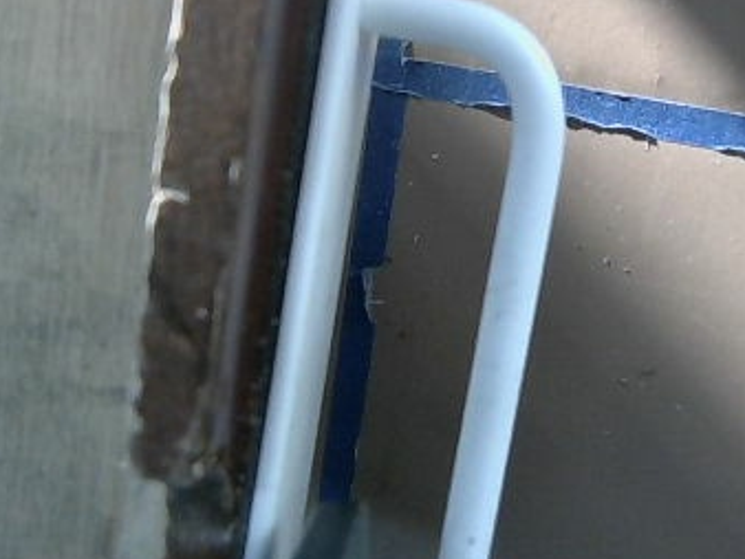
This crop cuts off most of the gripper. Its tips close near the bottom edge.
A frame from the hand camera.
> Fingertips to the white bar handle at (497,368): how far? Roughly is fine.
4 cm
